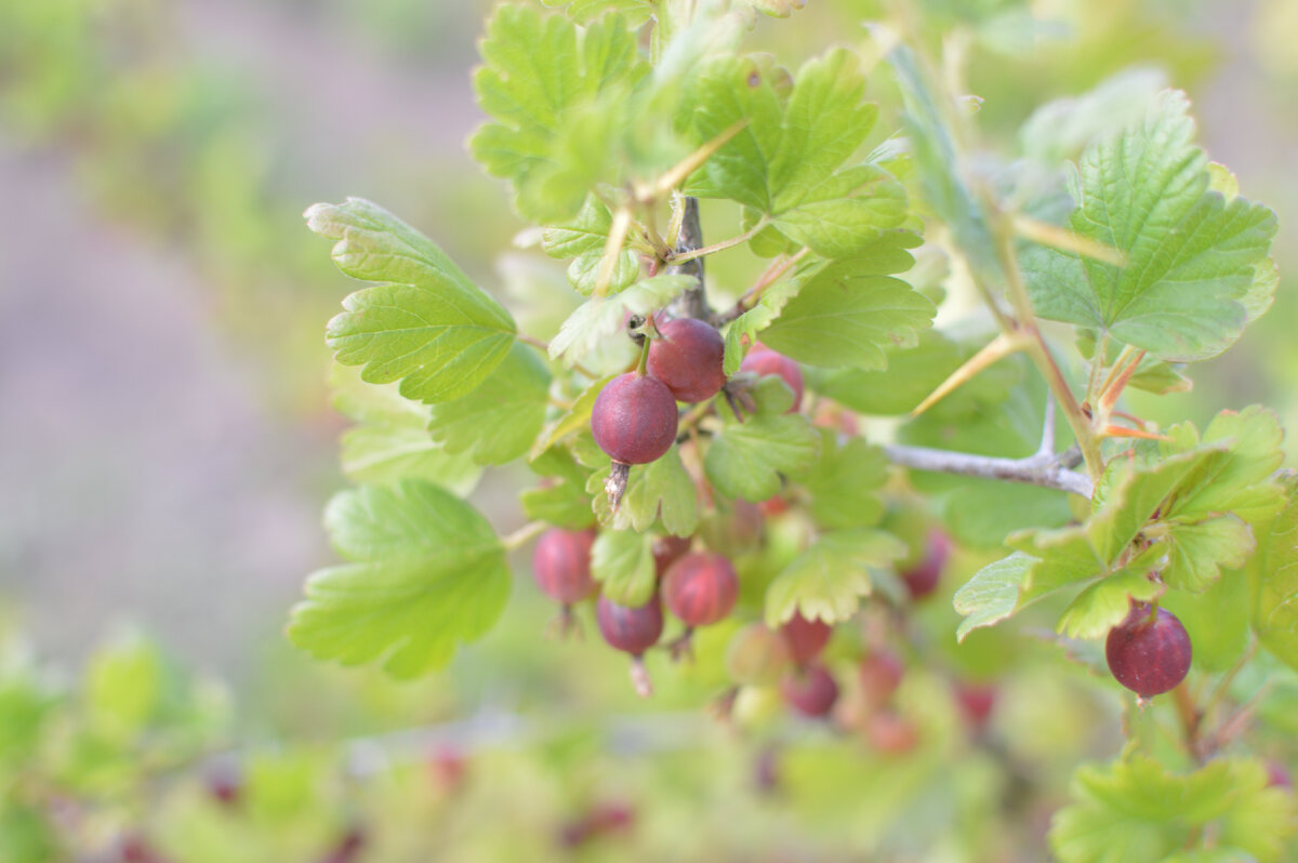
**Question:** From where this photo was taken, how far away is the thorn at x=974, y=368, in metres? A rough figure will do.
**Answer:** 0.17 m.

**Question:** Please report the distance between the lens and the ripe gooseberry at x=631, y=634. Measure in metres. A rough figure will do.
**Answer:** 0.21 m.

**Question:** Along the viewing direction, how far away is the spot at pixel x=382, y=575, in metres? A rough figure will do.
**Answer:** 0.22 m.

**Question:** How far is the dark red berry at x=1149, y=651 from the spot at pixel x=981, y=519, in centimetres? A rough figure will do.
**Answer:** 6 cm.

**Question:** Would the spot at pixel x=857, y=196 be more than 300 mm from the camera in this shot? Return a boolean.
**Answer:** False

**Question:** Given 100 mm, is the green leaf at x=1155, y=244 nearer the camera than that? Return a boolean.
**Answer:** False

